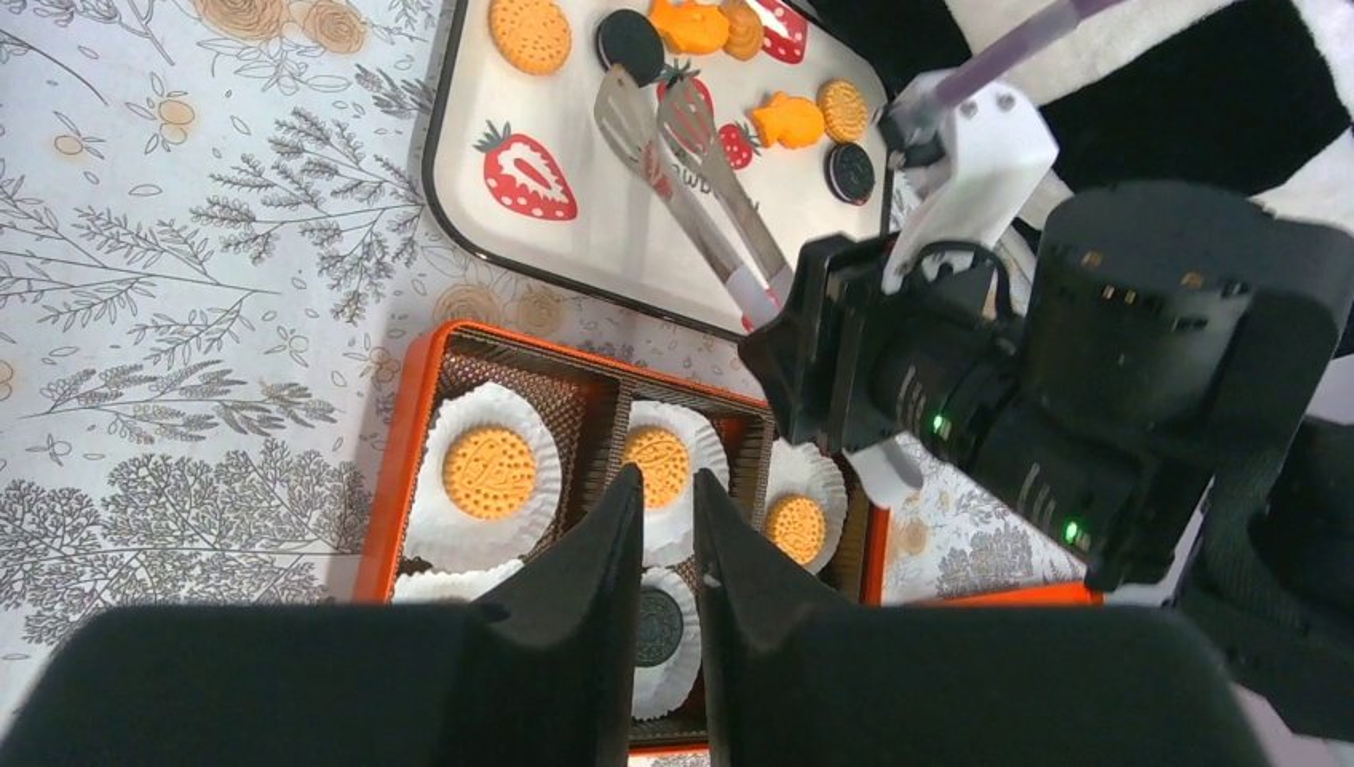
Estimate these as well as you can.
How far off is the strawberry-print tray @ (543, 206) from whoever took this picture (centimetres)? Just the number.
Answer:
40.0
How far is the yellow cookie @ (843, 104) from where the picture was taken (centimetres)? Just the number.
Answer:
53.8
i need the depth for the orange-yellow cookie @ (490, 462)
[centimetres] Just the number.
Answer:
36.2
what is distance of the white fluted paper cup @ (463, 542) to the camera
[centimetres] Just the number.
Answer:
35.6
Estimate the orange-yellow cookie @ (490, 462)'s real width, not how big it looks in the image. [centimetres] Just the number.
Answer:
4.8
